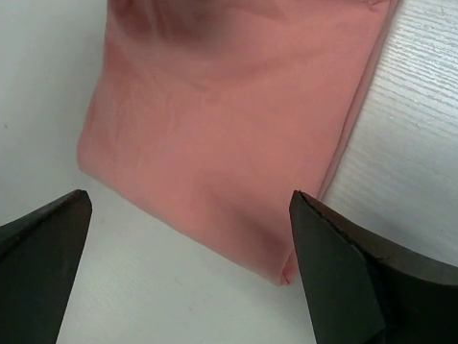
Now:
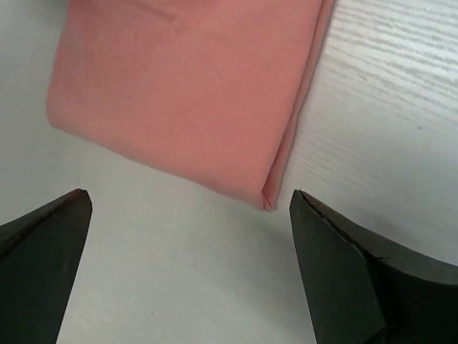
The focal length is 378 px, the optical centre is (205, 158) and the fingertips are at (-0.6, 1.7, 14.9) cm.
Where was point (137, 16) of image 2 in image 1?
[171, 84]
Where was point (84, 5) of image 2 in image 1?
[120, 66]
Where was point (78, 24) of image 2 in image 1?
[112, 83]
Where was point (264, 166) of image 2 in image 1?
[284, 248]
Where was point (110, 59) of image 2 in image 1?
[142, 119]
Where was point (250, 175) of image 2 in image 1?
[269, 254]
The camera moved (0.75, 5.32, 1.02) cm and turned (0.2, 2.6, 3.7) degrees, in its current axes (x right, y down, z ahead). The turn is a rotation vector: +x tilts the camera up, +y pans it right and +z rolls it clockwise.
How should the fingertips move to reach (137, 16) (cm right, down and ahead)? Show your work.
In image 1: (171, 84)
Lens distortion: small
Corrected for the turn = (171, 84) rotated by (-0.2, -2.6, -3.7) degrees = (149, 88)
Shift in y = 88 − 16 = 72 px
Pixels from centre = 88 − 158 = -70 px
Depth = (focal length × move down − pixels from centre × move ahead) / shift = (378 × 5.32 − (-70) × 1.02) / 72 = (2010.96 − (-71.4)) / 72 = 2082.36 / 72 = 28.9 cm
Right of the camera = (x − centre x) × depth / focal length = (137 − 205) × 28.9 / 378 = -5.2 cm
Down from the camera = (y − centre y) × depth / focal length = (16 − 158) × 28.9 / 378 = -10.9 cm
Offset = (right, down, depth) − fingertips = (-5.2, -10.9, 28.9) − (-0.6, 1.7, 14.9) = (-4.6, -12.6, 14.0) cm
Between the fingers? no
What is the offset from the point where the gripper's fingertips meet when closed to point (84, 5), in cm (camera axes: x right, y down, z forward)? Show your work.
In image 1: (120, 66)
Lens distortion: small
Corrected for the turn = (120, 66) rotated by (-0.2, -2.6, -3.7) degrees = (96, 73)
Shift in y = 73 − 5 = 68 px
Pixels from centre = 73 − 158 = -85 px
Depth = (focal length × move down − pixels from centre × move ahead) / shift = (378 × 5.32 − (-85) × 1.02) / 68 = (2010.96 − (-86.7)) / 68 = 2097.66 / 68 = 30.8 cm
Right of the camera ≈ -10.0 cm
Down from the camera ≈ -12.7 cm
Offset = (right, down, depth) − fingertips = (-10.0, -12.7, 30.8) − (-0.6, 1.7, 14.9) = (-9.4, -14.4, 15.9) cm
Between the fingers? no
